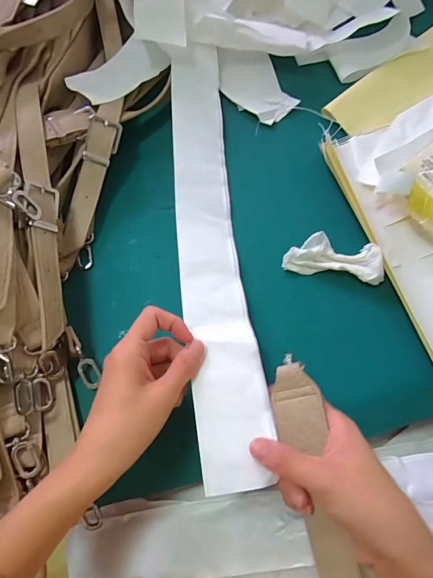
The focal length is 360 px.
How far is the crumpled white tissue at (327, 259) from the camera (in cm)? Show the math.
Opposite edges: (282, 258), (384, 273)
True size ≈ 10.4 cm
Apparent size = √((384 − 282)² + (273 − 258)²) = 103 px
Depth = focal length × true size ÷ apparent size = 360 × 10.4 ÷ 103 = 36.3 cm
